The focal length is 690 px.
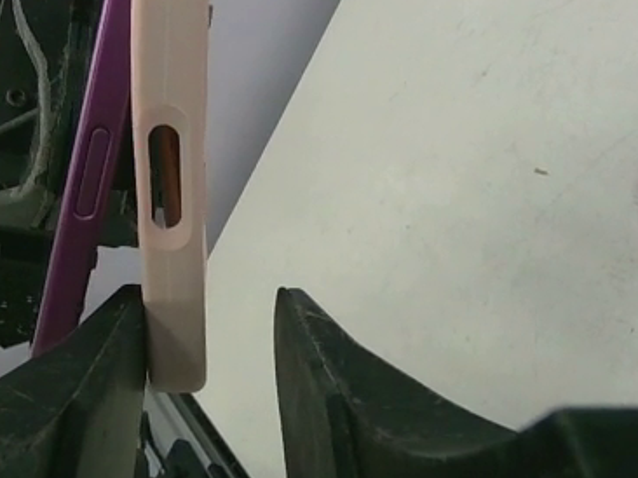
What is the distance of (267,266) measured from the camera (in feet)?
2.44

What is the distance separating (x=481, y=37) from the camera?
2.037 ft

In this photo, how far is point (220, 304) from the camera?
79.2 centimetres

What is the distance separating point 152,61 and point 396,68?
0.62 metres

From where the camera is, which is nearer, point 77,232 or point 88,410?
point 88,410

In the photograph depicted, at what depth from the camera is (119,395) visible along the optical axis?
0.340 ft

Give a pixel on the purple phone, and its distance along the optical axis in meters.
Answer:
[86,187], 0.133 meters

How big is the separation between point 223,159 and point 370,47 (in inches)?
9.41

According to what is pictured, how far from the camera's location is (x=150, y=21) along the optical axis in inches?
4.18

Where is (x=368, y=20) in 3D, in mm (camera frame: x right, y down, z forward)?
(54, -244, 771)

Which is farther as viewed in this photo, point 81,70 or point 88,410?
point 81,70

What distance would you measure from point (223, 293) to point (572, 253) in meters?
0.42

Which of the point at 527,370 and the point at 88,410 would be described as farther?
the point at 527,370

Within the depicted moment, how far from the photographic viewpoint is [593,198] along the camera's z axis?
0.48 meters

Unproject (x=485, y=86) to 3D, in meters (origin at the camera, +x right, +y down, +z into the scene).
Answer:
(0.138, -0.128, 0.595)

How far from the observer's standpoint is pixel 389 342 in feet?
1.87

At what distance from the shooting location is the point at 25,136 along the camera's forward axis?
198 mm

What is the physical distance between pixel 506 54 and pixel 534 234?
0.17 m
